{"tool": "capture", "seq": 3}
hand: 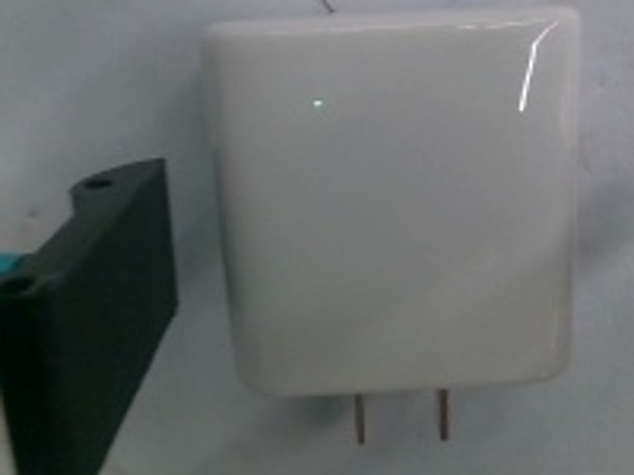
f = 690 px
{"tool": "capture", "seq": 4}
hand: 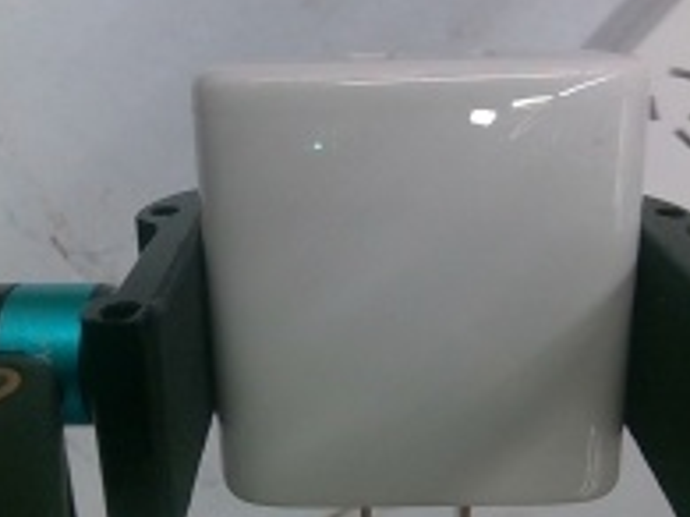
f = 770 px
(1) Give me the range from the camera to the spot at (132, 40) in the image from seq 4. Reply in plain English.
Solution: That's 26.8 cm.
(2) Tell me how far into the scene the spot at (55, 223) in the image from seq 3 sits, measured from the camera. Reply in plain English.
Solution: Estimated at 11.5 cm.
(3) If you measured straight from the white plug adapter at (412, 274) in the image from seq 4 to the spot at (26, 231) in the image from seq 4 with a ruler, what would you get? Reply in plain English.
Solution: About 22.6 cm.
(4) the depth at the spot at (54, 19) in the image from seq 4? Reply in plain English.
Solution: I'd say 26.9 cm.
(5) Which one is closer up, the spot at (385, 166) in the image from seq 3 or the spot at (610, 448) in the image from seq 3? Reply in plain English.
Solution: Should be the spot at (385, 166) in the image from seq 3.
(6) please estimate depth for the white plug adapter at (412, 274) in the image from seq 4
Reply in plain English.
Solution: The depth is 9.3 cm.
